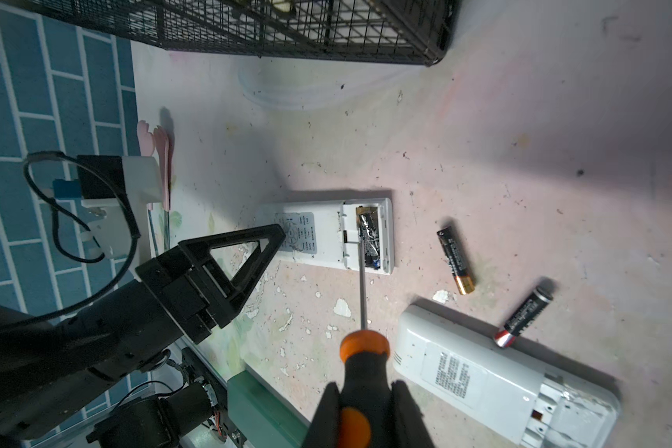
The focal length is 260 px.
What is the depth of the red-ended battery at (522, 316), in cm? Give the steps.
Physical size: about 4.2 cm
Edge pixels: (497, 344), (546, 291)
Apparent size = sqrt((546 - 497)^2 + (344 - 291)^2) = 72 px
Depth = focal length * physical size / apparent size = 260 * 4.2 / 72 = 15.2 cm
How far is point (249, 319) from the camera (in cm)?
35.6
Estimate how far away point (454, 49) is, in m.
0.160
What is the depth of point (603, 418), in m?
0.141
